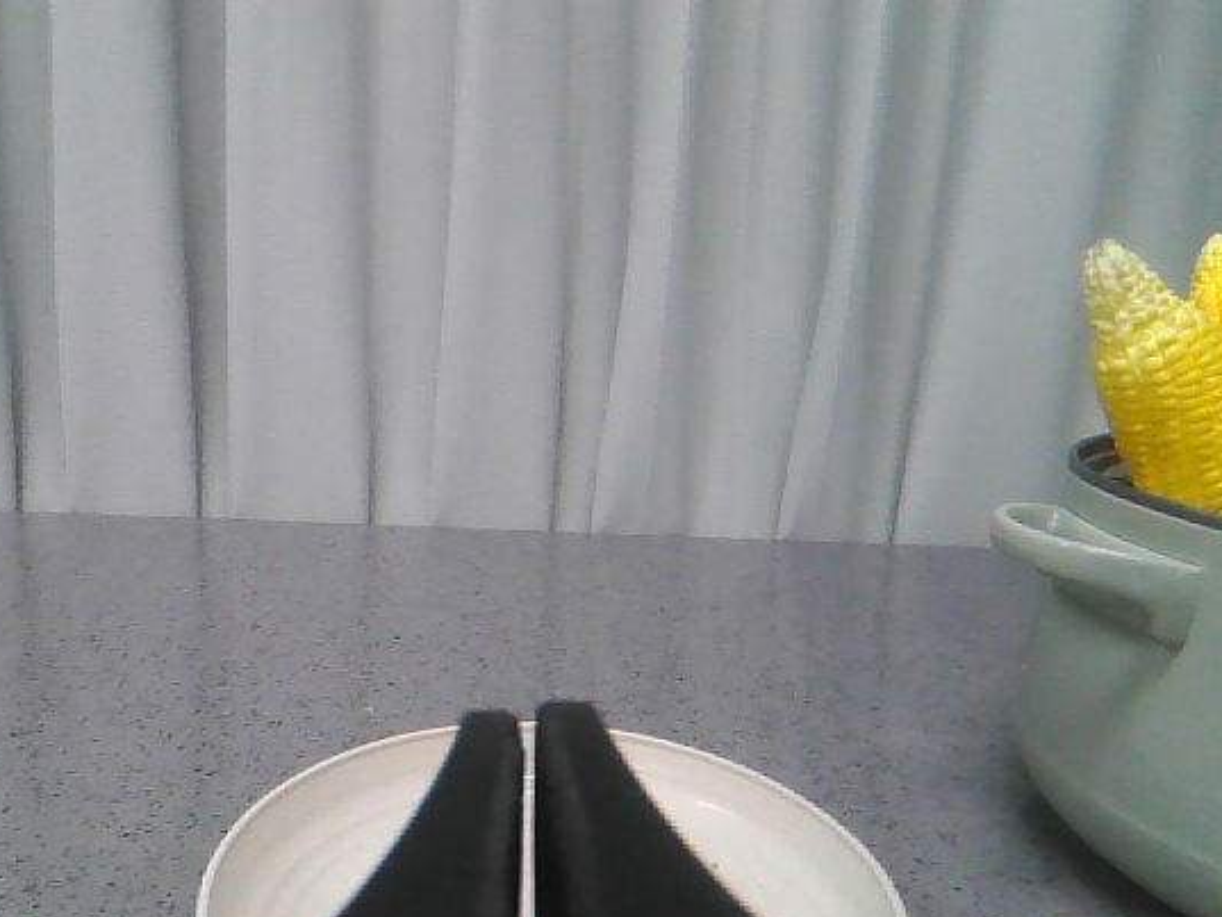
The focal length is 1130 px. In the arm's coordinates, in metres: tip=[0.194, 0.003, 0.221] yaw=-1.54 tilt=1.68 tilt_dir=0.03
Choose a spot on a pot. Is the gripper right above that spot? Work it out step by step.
Pot: pixel (1166, 704)
Where the gripper would land: below the image
Gap right in the image ≈ 0.196 m
Gap up in the image ≈ 0.198 m
Image right, in the arm's axes = (cos(yaw), sin(yaw)) = (cos(-1.54), sin(-1.54)) = (0.031, -1.000)
Image up, in the arm's axes = (-sin(yaw), cos(yaw)) = (1.000, 0.031)
Move = gap right × image right + gap up × image up = 0.196 × (0.031, -1.000) + 0.198 × (1.000, 0.031) = (0.204, -0.190) m
Goal = tip + move = (0.194, 0.003) + (0.204, -0.190) = (0.398, -0.187) m
Length of the move = √(0.204² + (-0.190)²) = 0.279 m
Lined up (within 0.02 m)? 0.279 ≥ 0.02, so no
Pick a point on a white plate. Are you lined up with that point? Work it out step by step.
White plate: pixel (777, 852)
Where the gripper would land: below the image
Gap right in the image ≈ 0.091 m
Gap up in the image ≈ 0.212 m
Image right, in the arm's axes = (cos(yaw), sin(yaw)) = (cos(-1.54), sin(-1.54)) = (0.031, -1.000)
Image up, in the arm's axes = (-sin(yaw), cos(yaw)) = (1.000, 0.031)
Move = gap right × image right + gap up × image up = 0.091 × (0.031, -1.000) + 0.212 × (1.000, 0.031) = (0.215, -0.084) m
Goal = tip + move = (0.194, 0.003) + (0.215, -0.084) = (0.409, -0.081) m
Length of the move = √(0.215² + (-0.084)²) = 0.231 m
Lined up (within 0.02 m)? 0.231 ≥ 0.02, so no
